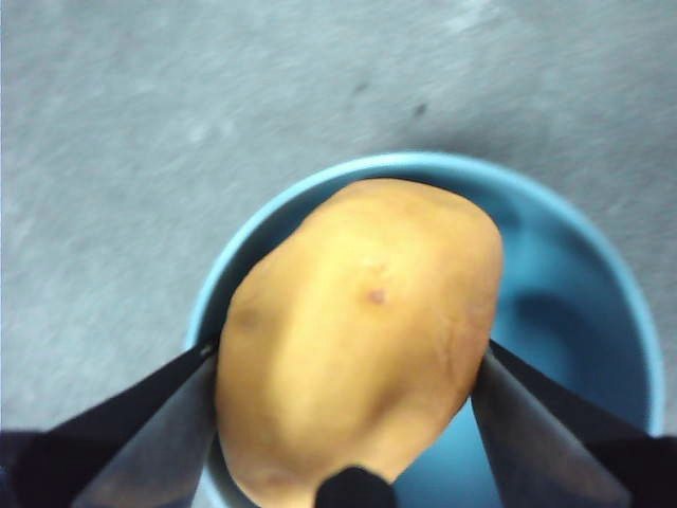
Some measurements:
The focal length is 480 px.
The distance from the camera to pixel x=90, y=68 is 7.6in.
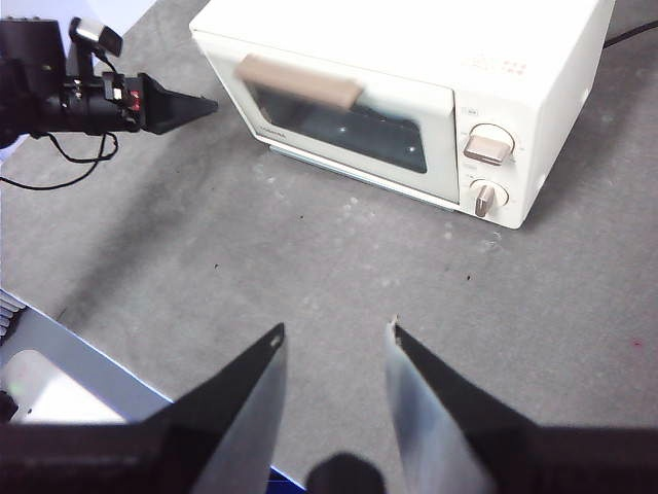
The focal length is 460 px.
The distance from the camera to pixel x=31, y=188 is 28.9in.
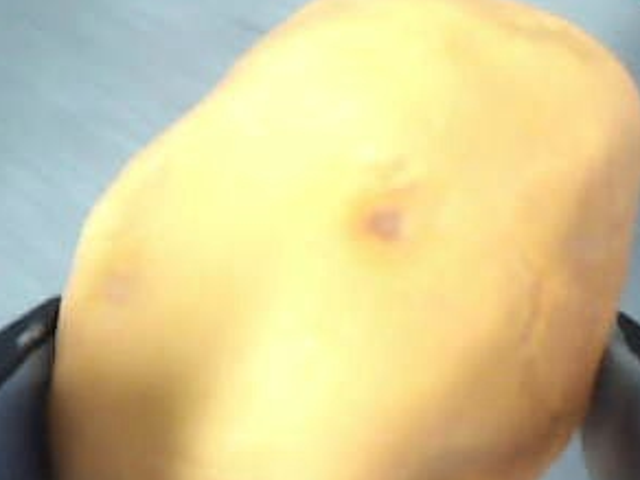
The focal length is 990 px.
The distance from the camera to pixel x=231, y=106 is 4.1in.
